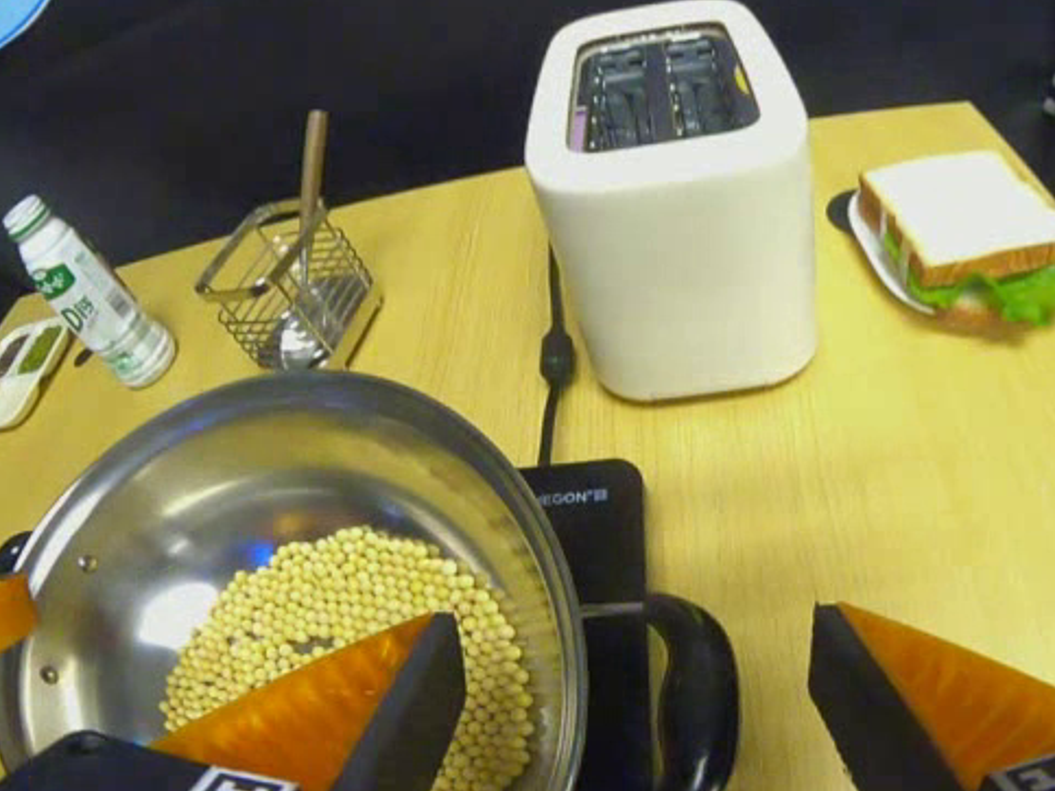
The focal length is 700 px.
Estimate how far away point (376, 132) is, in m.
0.721
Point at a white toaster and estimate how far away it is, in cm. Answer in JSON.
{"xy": [667, 125], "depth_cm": 29.6}
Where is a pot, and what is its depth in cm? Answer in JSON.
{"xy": [278, 459], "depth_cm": 26.1}
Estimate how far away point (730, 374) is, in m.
0.361
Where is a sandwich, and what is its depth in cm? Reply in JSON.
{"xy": [986, 245], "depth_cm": 34.2}
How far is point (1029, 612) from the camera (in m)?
0.242
